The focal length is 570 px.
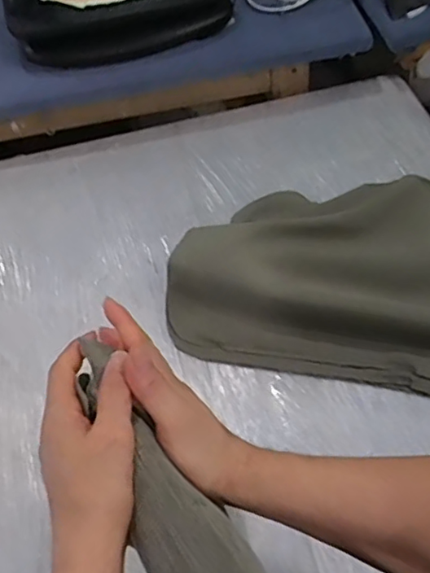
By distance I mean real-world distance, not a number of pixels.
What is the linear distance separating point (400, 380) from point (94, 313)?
51.7cm

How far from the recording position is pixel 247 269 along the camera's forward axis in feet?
2.958

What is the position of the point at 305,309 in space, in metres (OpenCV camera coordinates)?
(0.142, 0.036, 0.895)

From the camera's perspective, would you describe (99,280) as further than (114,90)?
No

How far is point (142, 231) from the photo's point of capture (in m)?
1.080

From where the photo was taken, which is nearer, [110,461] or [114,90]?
[110,461]

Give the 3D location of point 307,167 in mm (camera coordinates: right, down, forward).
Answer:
(186, -240, 1133)

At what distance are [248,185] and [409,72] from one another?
1.619 feet

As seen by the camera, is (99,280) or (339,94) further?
(339,94)

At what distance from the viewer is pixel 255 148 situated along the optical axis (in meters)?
1.163

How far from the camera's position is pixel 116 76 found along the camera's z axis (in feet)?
3.890

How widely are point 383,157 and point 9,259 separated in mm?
739

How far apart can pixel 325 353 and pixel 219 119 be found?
603mm

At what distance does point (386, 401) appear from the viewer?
2.761ft

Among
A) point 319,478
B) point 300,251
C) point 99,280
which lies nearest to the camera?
point 319,478

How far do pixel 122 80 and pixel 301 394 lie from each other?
756 mm

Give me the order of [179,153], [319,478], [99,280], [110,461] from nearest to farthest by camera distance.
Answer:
[110,461], [319,478], [99,280], [179,153]

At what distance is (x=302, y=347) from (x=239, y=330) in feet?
0.336

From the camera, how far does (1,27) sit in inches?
47.63

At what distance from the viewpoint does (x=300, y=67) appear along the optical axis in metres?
1.196

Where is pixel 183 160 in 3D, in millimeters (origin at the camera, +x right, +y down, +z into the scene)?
(-64, -255, 1148)

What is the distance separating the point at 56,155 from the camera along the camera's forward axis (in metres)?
1.234

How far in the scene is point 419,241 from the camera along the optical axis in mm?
927
